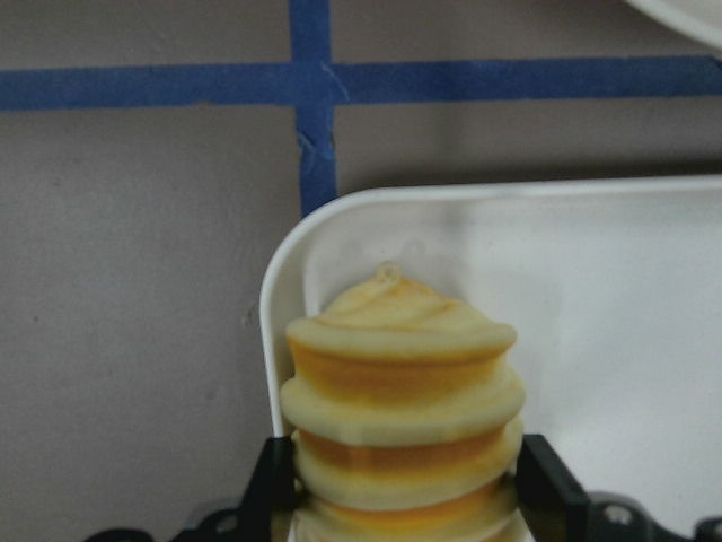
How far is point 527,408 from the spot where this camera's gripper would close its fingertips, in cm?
4.2

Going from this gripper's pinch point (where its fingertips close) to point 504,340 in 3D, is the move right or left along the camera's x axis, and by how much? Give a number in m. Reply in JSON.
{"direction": "right", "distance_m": 0.021}

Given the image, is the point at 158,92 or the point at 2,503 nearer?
the point at 158,92

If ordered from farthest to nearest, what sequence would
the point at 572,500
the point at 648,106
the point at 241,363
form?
the point at 241,363
the point at 648,106
the point at 572,500

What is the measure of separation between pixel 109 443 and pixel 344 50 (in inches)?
5.53

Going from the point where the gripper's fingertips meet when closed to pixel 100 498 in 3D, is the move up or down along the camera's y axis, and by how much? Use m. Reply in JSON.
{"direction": "down", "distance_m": 0.019}

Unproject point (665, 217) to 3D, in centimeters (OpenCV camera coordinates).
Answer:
(8.2, -1.5, 14.2)

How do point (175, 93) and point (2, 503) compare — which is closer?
point (175, 93)

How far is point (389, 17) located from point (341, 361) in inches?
3.31

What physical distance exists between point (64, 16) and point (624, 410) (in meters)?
0.190

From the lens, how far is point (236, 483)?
0.175 meters

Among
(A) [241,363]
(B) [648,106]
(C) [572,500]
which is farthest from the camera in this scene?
(A) [241,363]

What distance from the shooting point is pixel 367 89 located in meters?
0.134

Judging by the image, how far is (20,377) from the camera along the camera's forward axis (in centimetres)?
16.1

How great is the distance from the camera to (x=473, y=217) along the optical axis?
14.2 cm

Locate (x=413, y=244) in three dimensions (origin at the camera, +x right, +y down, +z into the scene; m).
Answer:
(0.014, -0.008, 0.144)

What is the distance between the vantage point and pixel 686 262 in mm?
146

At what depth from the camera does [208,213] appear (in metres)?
0.144

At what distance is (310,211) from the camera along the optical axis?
144 mm

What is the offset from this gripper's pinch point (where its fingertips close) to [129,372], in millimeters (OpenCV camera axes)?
(-84, -27, 0)

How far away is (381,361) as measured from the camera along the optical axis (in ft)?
0.377

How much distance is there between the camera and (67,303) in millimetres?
153

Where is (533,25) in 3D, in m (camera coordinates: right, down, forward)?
(0.042, -0.061, 0.129)

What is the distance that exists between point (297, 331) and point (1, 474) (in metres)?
0.126

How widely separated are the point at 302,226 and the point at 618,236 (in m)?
0.086

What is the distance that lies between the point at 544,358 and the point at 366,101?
9.0cm
